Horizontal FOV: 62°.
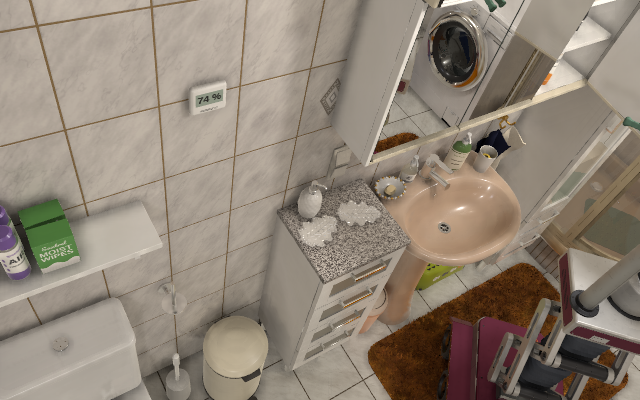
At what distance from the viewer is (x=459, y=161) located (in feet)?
6.911

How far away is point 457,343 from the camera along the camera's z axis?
7.925 feet

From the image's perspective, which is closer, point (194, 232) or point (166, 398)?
point (194, 232)

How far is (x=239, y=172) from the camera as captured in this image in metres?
1.545

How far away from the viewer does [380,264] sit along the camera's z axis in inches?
73.97

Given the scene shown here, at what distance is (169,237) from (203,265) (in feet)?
0.869

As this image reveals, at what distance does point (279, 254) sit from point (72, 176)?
88.3 cm

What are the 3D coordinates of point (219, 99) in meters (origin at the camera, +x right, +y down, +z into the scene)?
(-0.235, -0.235, 1.252)

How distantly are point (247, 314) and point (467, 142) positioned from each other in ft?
3.907

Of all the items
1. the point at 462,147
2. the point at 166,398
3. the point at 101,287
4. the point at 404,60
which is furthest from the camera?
the point at 166,398

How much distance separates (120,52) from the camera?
103.9 cm

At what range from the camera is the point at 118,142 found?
121.0cm

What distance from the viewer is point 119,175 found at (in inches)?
50.81

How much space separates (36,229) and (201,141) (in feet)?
1.398

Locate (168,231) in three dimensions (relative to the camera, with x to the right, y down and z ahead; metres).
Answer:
(-0.445, 0.093, 1.577)

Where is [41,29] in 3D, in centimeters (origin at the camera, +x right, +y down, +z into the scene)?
(-47.9, -29.3, 92.2)

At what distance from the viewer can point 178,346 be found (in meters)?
2.235

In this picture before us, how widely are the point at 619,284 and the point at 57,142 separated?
1452 mm

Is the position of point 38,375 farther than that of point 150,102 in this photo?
Yes

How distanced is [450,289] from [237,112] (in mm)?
1871

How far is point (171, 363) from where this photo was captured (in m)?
2.331

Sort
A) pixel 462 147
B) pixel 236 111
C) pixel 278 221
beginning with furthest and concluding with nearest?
pixel 462 147 → pixel 278 221 → pixel 236 111

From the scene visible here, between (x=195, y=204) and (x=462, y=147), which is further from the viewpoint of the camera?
(x=462, y=147)
